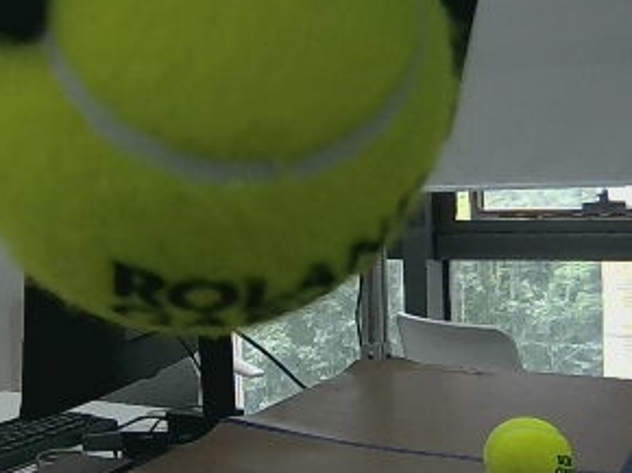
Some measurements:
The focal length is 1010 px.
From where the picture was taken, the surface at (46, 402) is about 39.2 in away.
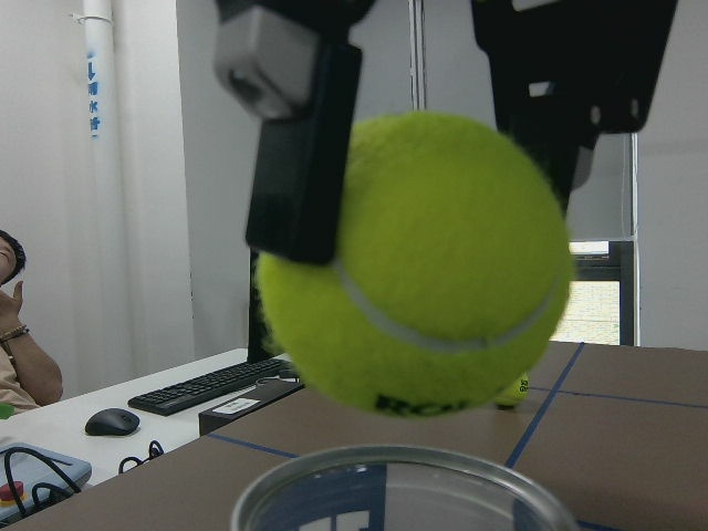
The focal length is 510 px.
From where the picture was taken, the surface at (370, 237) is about 3.6 in away.
